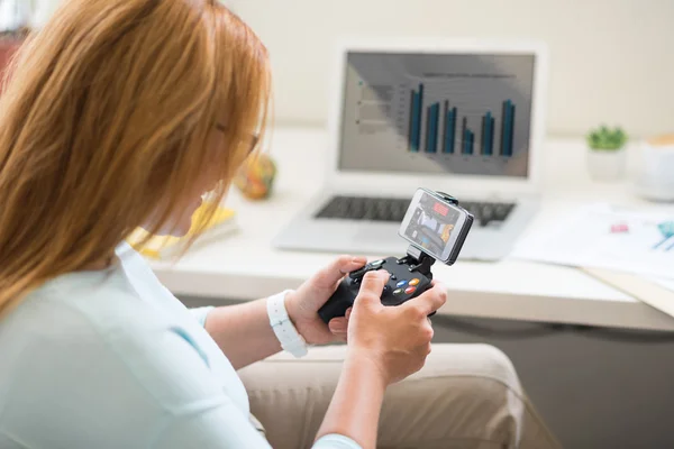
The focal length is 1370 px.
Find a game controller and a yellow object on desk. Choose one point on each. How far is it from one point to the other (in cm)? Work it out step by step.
Game controller: pixel (402, 267), depth ≈ 141.2 cm
Yellow object on desk: pixel (178, 243), depth ≈ 165.8 cm
Offset in the image plane ≈ 26.1 cm
Depth offset = 165.8 - 141.2 = 24.6 cm
Distance = √(offset in the image plane² + depth offset²) = √(26.1² + 24.6²) = 35.9 cm
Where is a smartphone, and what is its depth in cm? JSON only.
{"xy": [436, 226], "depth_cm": 141.4}
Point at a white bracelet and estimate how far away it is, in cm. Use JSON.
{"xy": [284, 326], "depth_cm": 149.1}
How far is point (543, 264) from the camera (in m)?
1.623
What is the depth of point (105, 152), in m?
1.171
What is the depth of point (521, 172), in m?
1.846
